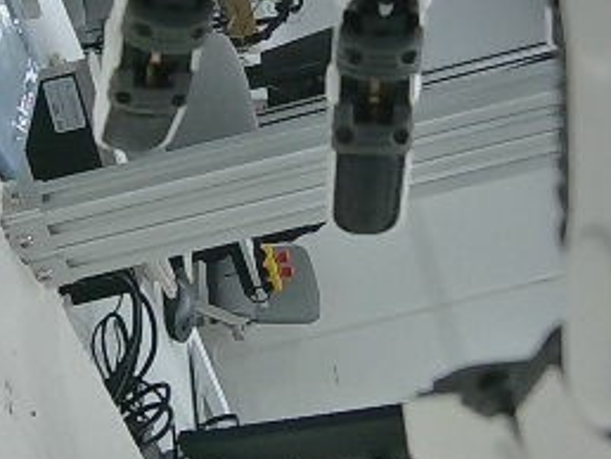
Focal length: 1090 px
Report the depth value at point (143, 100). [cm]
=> The depth of point (143, 100) is 22.7 centimeters.
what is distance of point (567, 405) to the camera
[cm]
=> The range from the camera to point (567, 405) is 9.6 centimeters.
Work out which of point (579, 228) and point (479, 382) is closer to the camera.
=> Comparing point (579, 228) with point (479, 382), the nearer to the camera is point (579, 228).
